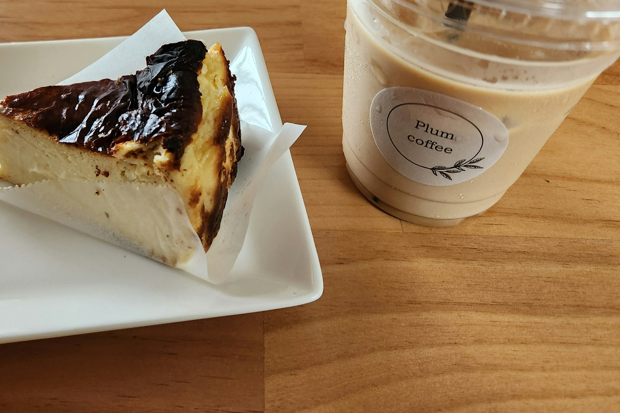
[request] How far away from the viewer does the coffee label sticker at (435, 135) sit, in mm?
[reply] 249 millimetres.
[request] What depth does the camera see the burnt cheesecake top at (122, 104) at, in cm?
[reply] 27.3 centimetres.
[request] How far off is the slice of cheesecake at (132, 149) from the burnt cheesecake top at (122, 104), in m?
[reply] 0.023 metres.
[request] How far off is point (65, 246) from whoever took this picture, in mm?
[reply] 273 millimetres.
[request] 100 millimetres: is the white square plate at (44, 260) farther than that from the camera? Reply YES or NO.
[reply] YES.
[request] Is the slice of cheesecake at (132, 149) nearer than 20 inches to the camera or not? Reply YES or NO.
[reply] YES.
